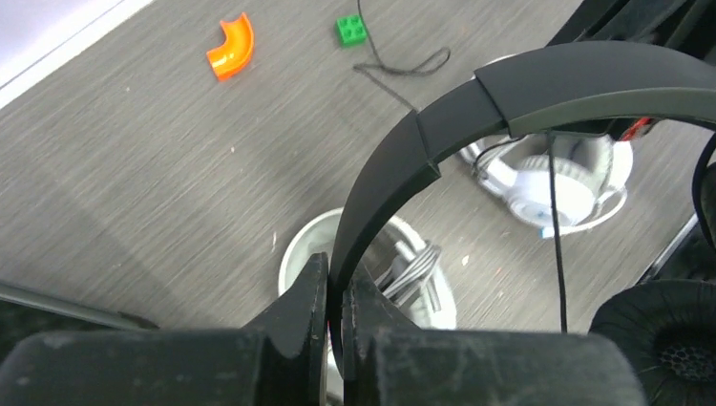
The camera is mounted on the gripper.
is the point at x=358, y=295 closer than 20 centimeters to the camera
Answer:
Yes.
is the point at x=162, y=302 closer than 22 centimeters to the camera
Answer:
No.
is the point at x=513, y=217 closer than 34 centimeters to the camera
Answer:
No.
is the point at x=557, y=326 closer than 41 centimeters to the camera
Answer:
No.
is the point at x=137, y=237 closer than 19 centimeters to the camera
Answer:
No.
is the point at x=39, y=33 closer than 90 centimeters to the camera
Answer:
Yes.
